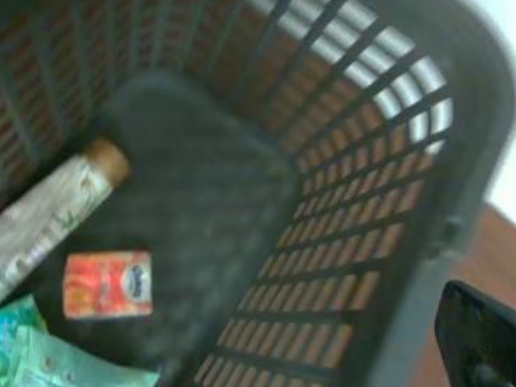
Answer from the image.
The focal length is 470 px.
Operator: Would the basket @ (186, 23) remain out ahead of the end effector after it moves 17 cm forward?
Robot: yes
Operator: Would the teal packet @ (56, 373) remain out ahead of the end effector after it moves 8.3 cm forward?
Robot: yes
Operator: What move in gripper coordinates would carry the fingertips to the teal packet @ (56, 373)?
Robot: Using the gripper's own axes, the move from the fingertips to the teal packet @ (56, 373) is 12.4 cm left, 25.4 cm down and 18.1 cm forward.
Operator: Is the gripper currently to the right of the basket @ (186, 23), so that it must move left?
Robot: yes
